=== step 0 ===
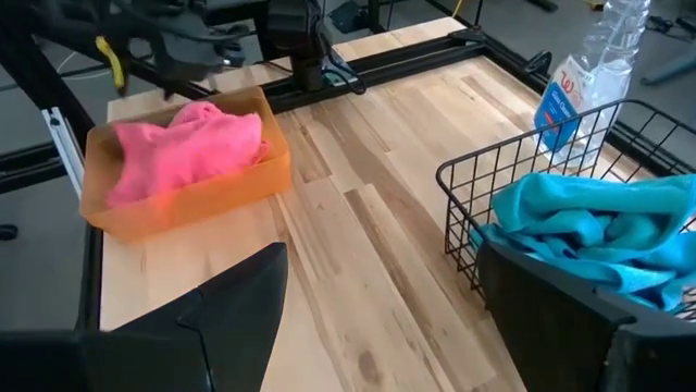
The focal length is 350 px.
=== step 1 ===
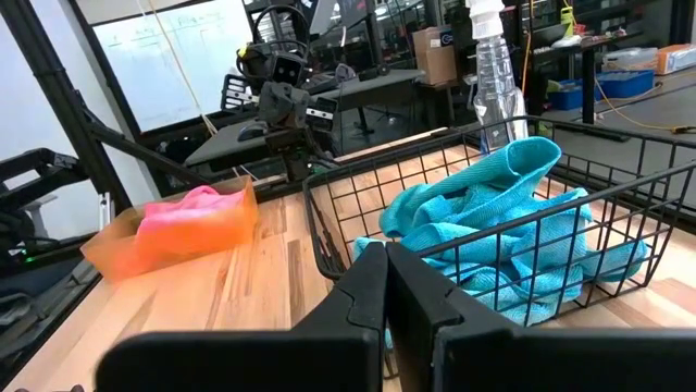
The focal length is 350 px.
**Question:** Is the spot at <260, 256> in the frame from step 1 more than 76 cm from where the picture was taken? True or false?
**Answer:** False.

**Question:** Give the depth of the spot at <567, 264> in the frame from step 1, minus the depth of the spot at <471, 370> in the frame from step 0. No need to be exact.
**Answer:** -8 cm.

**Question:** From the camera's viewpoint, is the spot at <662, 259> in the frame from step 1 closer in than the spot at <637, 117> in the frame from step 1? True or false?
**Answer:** True.

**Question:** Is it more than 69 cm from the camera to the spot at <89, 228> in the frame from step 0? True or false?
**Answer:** False.

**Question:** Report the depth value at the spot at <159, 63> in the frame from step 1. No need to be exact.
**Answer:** ~327 cm.

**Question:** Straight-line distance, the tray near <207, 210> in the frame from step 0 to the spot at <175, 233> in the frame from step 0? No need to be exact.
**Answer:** ~5 cm.

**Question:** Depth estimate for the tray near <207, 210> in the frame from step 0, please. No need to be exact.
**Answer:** ~47 cm.

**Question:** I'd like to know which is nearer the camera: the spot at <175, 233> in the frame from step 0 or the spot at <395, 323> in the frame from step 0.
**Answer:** The spot at <395, 323> in the frame from step 0.

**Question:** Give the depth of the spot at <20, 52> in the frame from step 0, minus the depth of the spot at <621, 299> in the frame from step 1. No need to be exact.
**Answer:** 12 cm.

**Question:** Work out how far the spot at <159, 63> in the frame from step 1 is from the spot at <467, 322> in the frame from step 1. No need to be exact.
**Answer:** ~391 cm.

